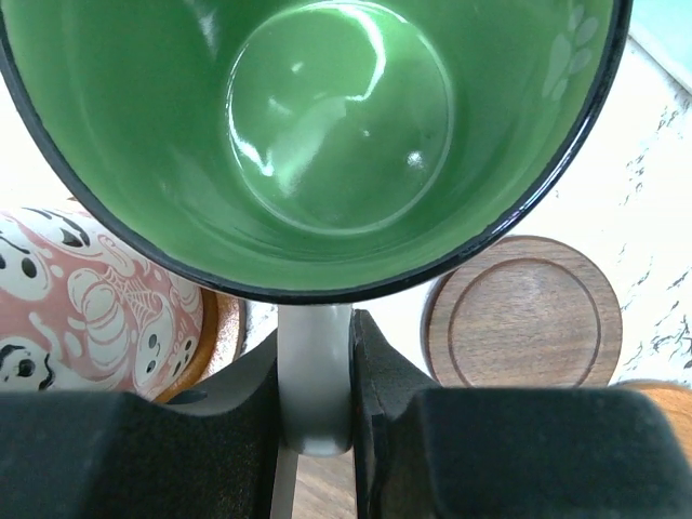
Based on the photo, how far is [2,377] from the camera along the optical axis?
2.88 inches

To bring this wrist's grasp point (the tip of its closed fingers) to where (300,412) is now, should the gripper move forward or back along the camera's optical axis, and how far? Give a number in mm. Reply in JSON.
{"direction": "back", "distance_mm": 57}

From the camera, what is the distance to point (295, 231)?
15.8 cm

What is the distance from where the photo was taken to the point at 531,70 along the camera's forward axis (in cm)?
9.0

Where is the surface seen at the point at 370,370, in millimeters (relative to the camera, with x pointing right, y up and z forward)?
(4, -22, 89)

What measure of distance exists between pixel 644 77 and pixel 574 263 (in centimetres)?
8.9

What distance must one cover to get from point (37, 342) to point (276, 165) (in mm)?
101

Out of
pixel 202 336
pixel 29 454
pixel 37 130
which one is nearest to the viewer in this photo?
pixel 29 454

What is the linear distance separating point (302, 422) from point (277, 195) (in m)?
0.093

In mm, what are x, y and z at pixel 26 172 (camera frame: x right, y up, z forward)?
(-145, 42, 188)

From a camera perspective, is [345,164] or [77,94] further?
[345,164]

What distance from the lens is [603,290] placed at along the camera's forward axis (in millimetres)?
188

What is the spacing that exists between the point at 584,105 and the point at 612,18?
1.3 cm

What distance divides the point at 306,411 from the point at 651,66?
21.0 cm

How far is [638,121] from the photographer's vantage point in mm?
189

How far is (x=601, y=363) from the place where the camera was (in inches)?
7.49

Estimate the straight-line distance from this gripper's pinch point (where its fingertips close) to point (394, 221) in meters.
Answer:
0.045

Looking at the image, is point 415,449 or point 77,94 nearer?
point 415,449

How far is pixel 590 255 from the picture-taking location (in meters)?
0.193

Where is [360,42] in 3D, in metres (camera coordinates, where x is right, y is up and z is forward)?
(0.004, 0.082, 0.155)

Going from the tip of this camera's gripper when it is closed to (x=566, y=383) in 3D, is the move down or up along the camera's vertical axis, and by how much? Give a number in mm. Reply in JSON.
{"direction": "down", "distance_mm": 35}

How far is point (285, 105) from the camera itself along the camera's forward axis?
0.525 ft

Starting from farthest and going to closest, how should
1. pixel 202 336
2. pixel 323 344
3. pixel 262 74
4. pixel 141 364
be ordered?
pixel 202 336 → pixel 262 74 → pixel 141 364 → pixel 323 344

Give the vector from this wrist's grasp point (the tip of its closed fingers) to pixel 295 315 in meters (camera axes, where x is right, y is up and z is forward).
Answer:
(-0.004, 0.008, -0.058)

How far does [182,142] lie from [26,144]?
117mm

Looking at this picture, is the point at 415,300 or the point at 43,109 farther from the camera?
the point at 415,300

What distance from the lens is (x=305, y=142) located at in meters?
0.161
